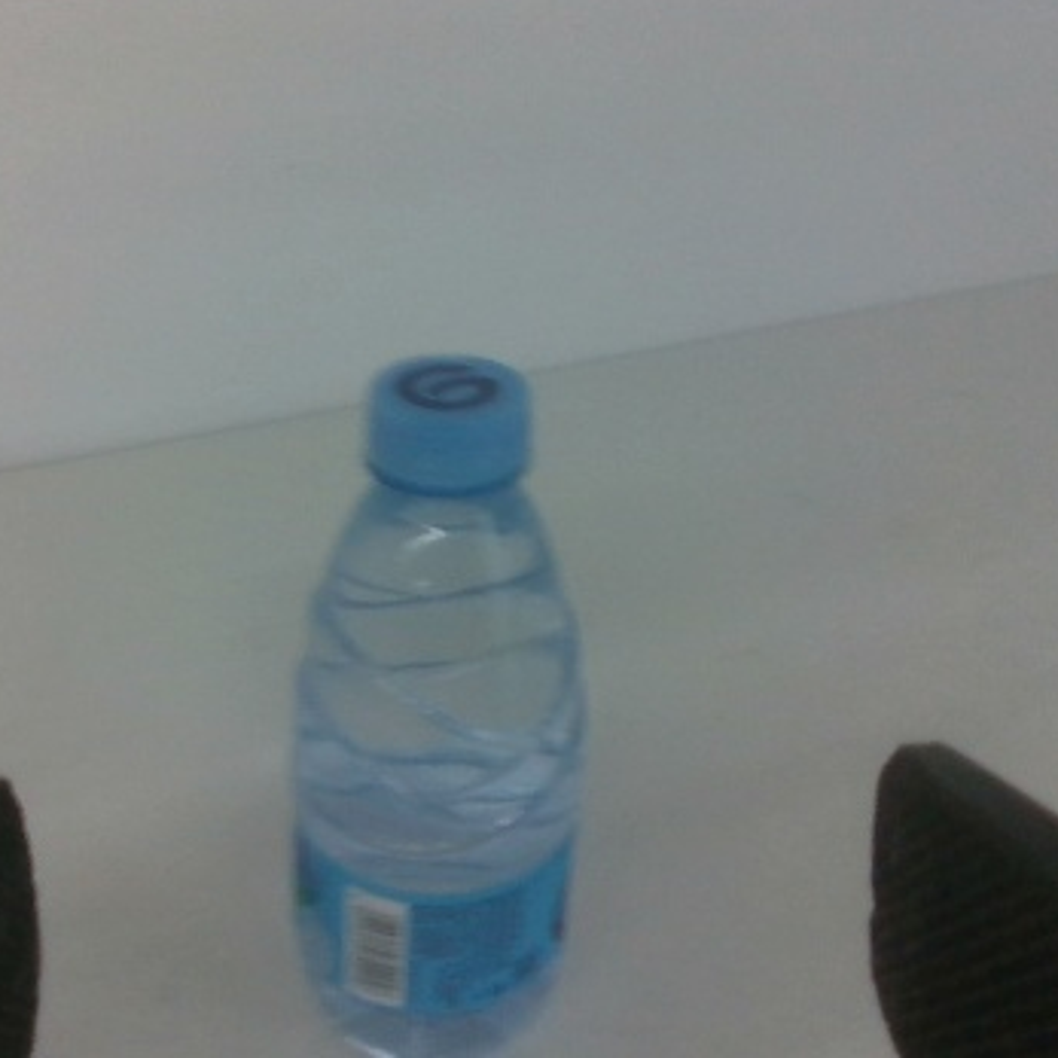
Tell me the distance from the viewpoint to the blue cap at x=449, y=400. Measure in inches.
roughly 10.3 in
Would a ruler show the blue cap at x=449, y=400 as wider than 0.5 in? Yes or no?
yes
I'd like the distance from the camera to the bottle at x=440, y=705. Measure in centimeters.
roughly 27.6 cm
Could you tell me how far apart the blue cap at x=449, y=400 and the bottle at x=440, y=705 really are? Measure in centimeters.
roughly 6.2 cm
